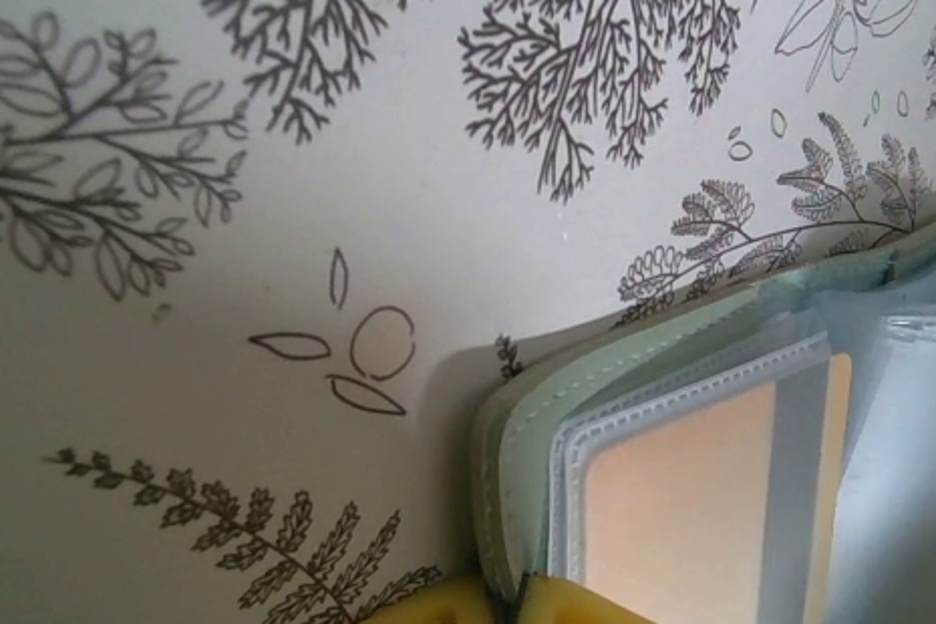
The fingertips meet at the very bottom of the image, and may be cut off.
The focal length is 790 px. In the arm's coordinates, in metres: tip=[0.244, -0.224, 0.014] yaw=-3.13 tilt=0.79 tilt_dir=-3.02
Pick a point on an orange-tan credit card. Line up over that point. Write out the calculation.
Orange-tan credit card: at (683, 514)
Spot straight below the gripper: (485, 606)
Error right in the image ≈ 0.029 m
Error up in the image ≈ 0.004 m
Image right, in the arm's axes = (cos(yaw), sin(yaw)) = (cos(-3.13), sin(-3.13)) = (-1.000, -0.012)
Image up, in the arm's axes = (-sin(yaw), cos(yaw)) = (0.012, -1.000)
Move = error right · image right + error up · image up = 0.029 · (-1.000, -0.012) + 0.004 · (0.012, -1.000) = (-0.029, -0.004) m
New position = tip + move = (0.244, -0.224) + (-0.029, -0.004) = (0.215, -0.228) m
Distance to move = √((-0.029)² + (-0.004)²) = 0.029 m
Already lined up (within 0.02 m)? 0.029 ≥ 0.02, so no
